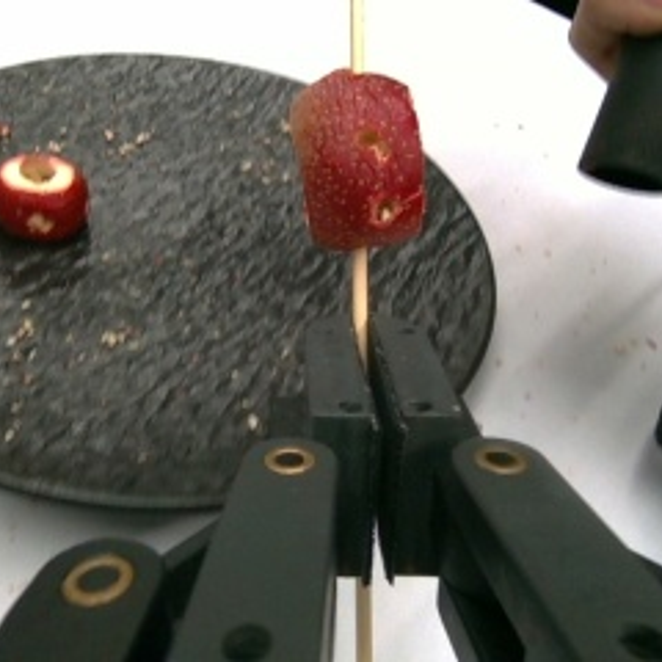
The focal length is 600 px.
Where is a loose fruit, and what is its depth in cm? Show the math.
Location: (37, 197)
Edge pixels: (35, 153), (35, 241)
Apparent size = 241 - 153 = 88 px
Actual size ~ 2.9 cm
Depth = focal length * actual size / apparent size = 600 * 2.9 / 88 = 19.8 cm
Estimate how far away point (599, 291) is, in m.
0.24
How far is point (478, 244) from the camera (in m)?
0.21
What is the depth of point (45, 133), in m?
0.22
